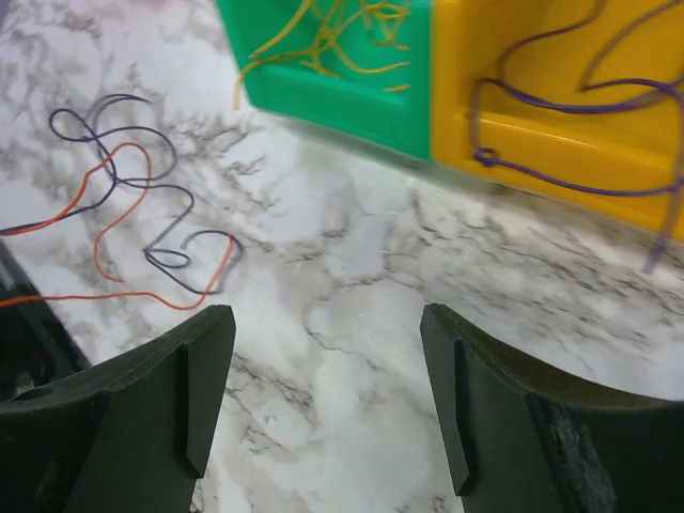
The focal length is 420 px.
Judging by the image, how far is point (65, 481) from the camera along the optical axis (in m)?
0.063

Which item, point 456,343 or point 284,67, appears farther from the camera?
point 284,67

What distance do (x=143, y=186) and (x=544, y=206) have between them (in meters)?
0.284

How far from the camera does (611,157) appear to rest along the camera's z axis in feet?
0.448

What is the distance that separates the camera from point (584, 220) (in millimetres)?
187

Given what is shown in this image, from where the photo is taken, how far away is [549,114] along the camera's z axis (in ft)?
0.582

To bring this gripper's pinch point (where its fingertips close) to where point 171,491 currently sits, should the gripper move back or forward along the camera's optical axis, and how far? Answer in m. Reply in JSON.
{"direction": "back", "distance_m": 0.053}

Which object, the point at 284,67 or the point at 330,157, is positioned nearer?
the point at 284,67

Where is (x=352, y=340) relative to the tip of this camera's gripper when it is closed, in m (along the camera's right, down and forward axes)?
(0.010, 0.026, 0.085)

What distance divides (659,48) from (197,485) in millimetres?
339

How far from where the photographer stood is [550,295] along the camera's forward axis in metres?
0.190

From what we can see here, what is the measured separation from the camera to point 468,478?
0.101m

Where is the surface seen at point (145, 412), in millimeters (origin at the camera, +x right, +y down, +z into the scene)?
(-40, 31, 84)

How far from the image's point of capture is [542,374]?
0.269ft

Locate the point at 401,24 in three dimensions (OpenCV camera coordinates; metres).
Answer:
(0.031, -0.129, 0.229)

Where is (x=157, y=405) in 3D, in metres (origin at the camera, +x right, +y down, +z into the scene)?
(-0.040, 0.032, 0.089)

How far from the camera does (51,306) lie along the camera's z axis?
369mm

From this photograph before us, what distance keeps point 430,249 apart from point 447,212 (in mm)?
21

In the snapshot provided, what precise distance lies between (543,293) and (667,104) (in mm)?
89

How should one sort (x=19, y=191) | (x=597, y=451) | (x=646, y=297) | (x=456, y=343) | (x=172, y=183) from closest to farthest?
(x=597, y=451) → (x=456, y=343) → (x=646, y=297) → (x=172, y=183) → (x=19, y=191)

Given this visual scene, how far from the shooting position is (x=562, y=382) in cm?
7.8

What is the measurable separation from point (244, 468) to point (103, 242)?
21.6 cm

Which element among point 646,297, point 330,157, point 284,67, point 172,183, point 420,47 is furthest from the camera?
point 172,183

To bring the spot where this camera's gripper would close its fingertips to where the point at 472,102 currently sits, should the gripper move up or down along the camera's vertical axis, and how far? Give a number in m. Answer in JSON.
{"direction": "up", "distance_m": 0.079}

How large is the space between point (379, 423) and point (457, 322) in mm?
125

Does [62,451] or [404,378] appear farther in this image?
[404,378]

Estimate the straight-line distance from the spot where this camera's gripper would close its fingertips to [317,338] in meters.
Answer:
0.099
